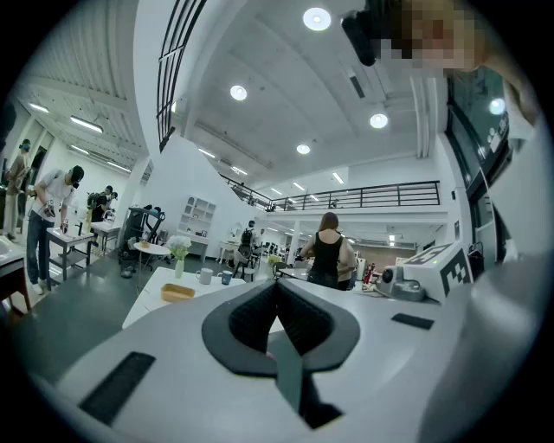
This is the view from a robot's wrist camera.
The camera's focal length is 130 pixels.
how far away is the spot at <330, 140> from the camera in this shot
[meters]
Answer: Roughly 4.537 m.
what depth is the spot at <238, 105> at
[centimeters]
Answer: It's about 374.9 cm away.
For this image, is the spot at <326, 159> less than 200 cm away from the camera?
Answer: No.
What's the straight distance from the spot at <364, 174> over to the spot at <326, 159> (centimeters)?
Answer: It's about 160.3 cm.
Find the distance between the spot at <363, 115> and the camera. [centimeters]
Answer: 310.7 cm from the camera.
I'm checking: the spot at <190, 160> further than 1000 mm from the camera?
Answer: Yes.
